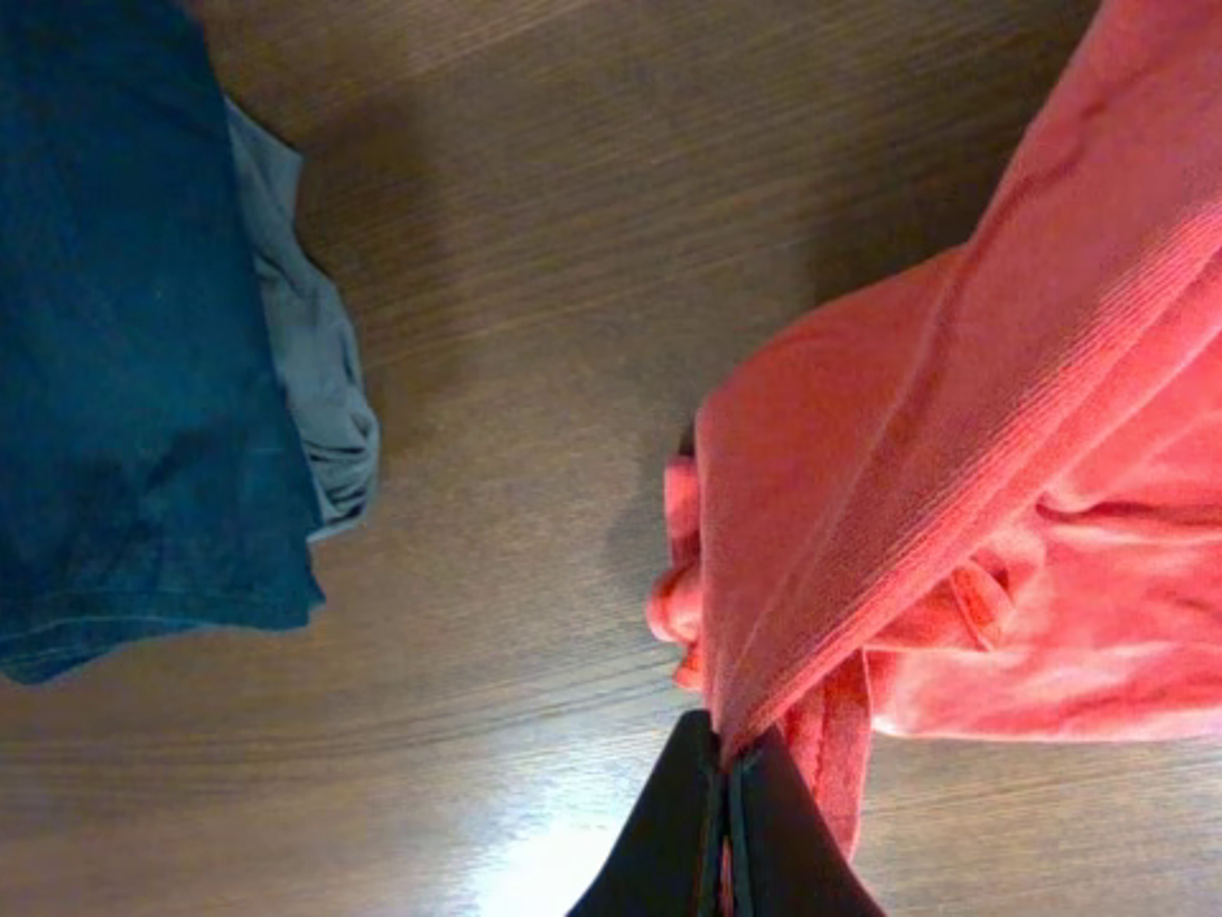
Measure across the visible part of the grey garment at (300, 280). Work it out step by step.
True size ≈ 15.9 cm
Edges: (268, 133), (355, 523)
Size in pixels = √((355 − 268)² + (523 − 133)²) = 400 px
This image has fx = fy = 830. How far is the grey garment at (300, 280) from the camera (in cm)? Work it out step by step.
Distance = focal length × true size / size in pixels = 830 × 15.9 / 400 = 33.0 cm
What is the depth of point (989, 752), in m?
0.33
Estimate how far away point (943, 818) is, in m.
0.34
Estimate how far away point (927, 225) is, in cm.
29.3
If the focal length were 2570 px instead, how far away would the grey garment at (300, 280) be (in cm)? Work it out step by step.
Distance = focal length × true size / size in pixels = 2570 × 15.9 / 400 = 102.2 cm
